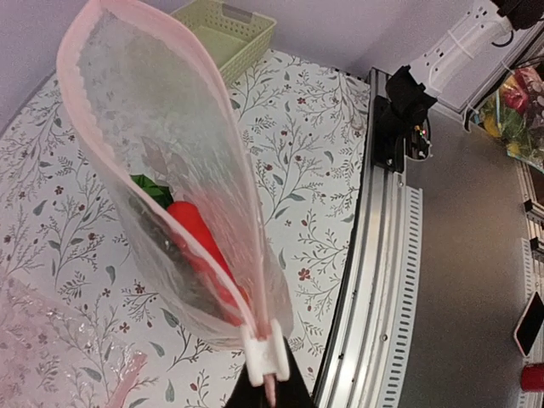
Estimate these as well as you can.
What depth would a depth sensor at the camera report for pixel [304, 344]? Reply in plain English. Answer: From where the picture was taken, pixel [304, 344] is about 35.8 centimetres away.
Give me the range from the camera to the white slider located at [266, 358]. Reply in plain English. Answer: The scene depth at the white slider located at [266, 358] is 7.5 centimetres.
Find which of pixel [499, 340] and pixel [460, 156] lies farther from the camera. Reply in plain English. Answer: Looking at pixel [499, 340] and pixel [460, 156], the one further back is pixel [460, 156].
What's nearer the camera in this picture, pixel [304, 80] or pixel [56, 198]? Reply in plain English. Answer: Of pixel [304, 80] and pixel [56, 198], nearest the camera position is pixel [56, 198].
